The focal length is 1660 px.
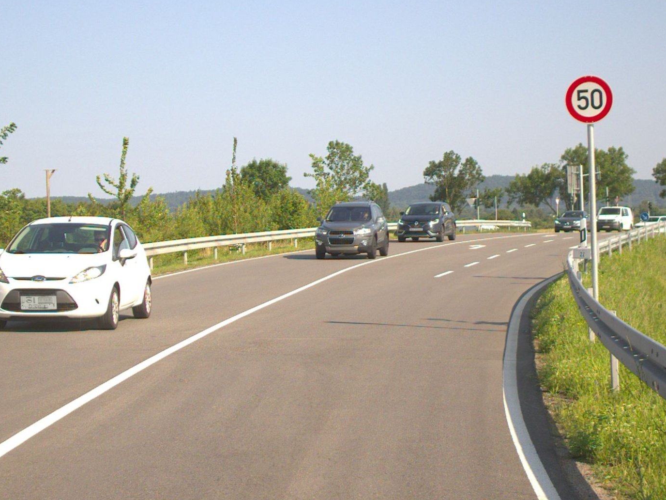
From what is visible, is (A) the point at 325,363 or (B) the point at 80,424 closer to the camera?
(B) the point at 80,424

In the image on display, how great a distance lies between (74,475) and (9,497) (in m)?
0.82

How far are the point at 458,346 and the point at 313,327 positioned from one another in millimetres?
3225

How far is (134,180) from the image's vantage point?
178 ft

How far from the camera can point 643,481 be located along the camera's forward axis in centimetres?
955

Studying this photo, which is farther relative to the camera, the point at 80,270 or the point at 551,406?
the point at 80,270

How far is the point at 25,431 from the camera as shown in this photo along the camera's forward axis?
11290 millimetres

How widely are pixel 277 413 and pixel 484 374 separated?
3.68m

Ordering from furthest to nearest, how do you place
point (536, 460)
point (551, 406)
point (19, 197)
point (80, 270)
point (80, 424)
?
point (19, 197) > point (80, 270) > point (551, 406) > point (80, 424) > point (536, 460)

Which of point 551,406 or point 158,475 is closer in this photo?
point 158,475

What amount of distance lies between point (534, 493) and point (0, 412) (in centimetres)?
477

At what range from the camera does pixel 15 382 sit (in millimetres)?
14414

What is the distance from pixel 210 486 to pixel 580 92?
11832 mm

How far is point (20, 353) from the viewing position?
1736 cm

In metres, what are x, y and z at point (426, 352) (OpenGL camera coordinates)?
(1.02, -1.10, -18.05)

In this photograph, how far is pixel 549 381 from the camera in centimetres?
1509

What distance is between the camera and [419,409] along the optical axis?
12977 mm

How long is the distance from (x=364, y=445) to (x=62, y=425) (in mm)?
2286

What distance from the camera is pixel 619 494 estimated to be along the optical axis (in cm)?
932

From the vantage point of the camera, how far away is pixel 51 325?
70.5ft

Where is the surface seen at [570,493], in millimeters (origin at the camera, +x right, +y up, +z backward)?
(1318, -1342, -9256)

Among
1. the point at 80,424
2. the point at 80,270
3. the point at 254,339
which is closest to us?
the point at 80,424

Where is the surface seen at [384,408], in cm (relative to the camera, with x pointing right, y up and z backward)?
(40, -123, -1297)
